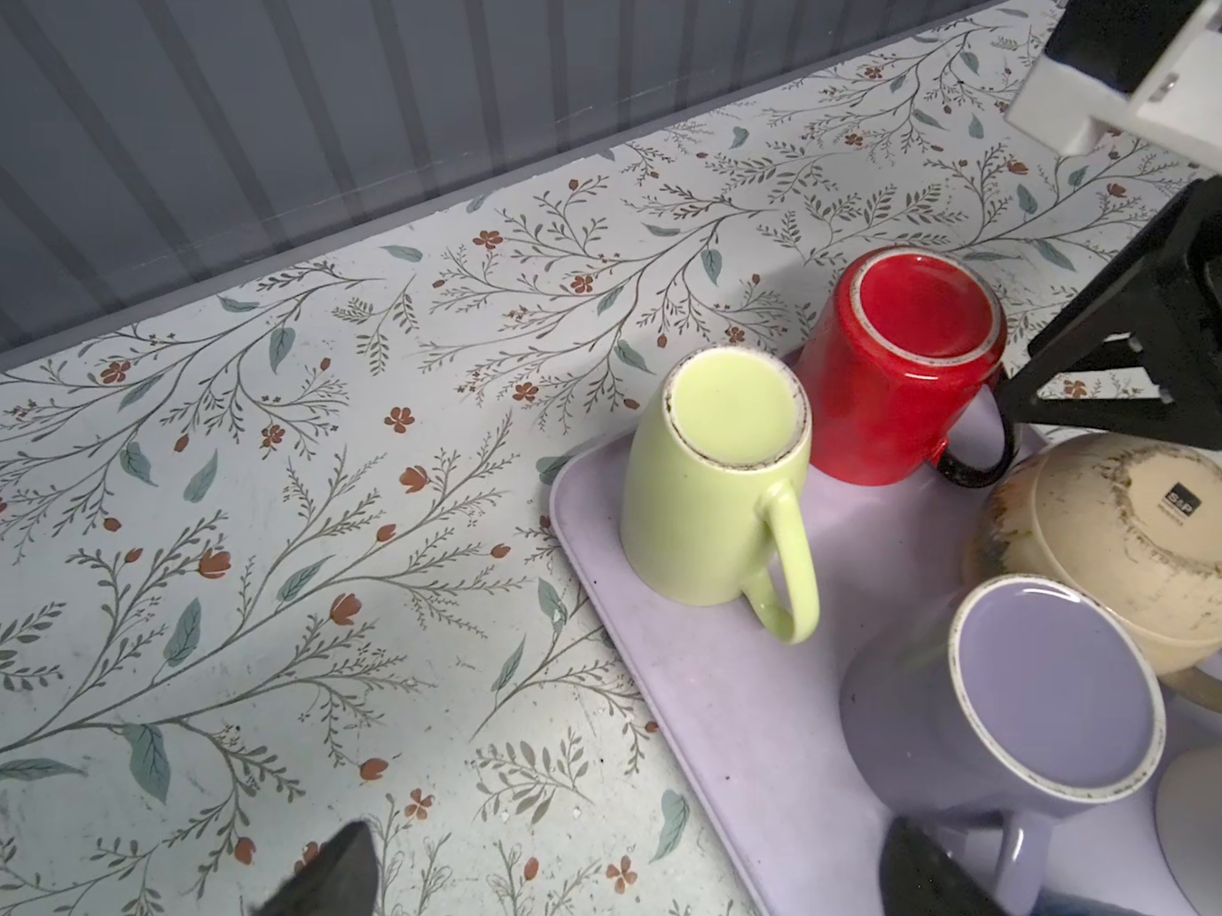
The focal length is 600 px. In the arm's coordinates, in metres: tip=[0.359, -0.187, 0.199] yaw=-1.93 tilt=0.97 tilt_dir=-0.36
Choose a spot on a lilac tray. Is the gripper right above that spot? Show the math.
Lilac tray: pixel (740, 692)
Where the gripper would land: (620, 865)
Error right in the image ≈ 0.058 m
Error up in the image ≈ 0.068 m
Image right, in the arm's axes = (cos(yaw), sin(yaw)) = (cos(-1.93), sin(-1.93)) = (-0.352, -0.936)
Image up, in the arm's axes = (-sin(yaw), cos(yaw)) = (0.936, -0.352)
Move = error right × image right + error up × image up = 0.058 × (-0.352, -0.936) + 0.068 × (0.936, -0.352) = (0.043, -0.078) m
New position = tip + move = (0.359, -0.187) + (0.043, -0.078) = (0.402, -0.265) m
Length of the move = √(0.043² + (-0.078)²) = 0.089 m
Lined up (within 0.02 m)? 0.089 ≥ 0.02, so no
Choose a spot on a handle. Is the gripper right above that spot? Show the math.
Handle: pixel (794, 625)
Where the gripper would land: (620, 865)
Error right in the image ≈ 0.074 m
Error up in the image ≈ 0.083 m
Image right, in the arm's axes = (cos(yaw), sin(yaw)) = (cos(-1.93), sin(-1.93)) = (-0.352, -0.936)
Image up, in the arm's axes = (-sin(yaw), cos(yaw)) = (0.936, -0.352)
Move = error right × image right + error up × image up = 0.074 × (-0.352, -0.936) + 0.083 × (0.936, -0.352) = (0.052, -0.098) m
New position = tip + move = (0.359, -0.187) + (0.052, -0.098) = (0.411, -0.285) m
Length of the move = √(0.052² + (-0.098)²) = 0.111 m
Lined up (within 0.02 m)? 0.111 ≥ 0.02, so no
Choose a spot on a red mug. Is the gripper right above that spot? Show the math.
Red mug: pixel (900, 359)
Where the gripper would land: (620, 865)
Error right in the image ≈ 0.126 m
Error up in the image ≈ 0.185 m
Image right, in the arm's axes = (cos(yaw), sin(yaw)) = (cos(-1.93), sin(-1.93)) = (-0.352, -0.936)
Image up, in the arm's axes = (-sin(yaw), cos(yaw)) = (0.936, -0.352)
Move = error right × image right + error up × image up = 0.126 × (-0.352, -0.936) + 0.185 × (0.936, -0.352) = (0.129, -0.183) m
New position = tip + move = (0.359, -0.187) + (0.129, -0.183) = (0.488, -0.370) m
Length of the move = √(0.129² + (-0.183)²) = 0.224 m
Lined up (within 0.02 m)? 0.224 ≥ 0.02, so no
